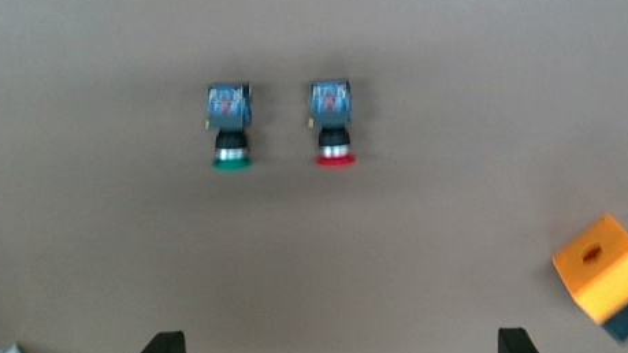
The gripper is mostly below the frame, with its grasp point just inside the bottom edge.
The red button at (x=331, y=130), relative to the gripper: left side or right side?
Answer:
left
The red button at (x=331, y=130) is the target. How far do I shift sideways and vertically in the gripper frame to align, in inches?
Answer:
left: 1.1 inches / up: 1.4 inches
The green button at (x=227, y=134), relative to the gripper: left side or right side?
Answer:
left
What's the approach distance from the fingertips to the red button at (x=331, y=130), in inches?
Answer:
12.8 inches
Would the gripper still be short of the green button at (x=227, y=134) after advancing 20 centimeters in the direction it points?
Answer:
yes
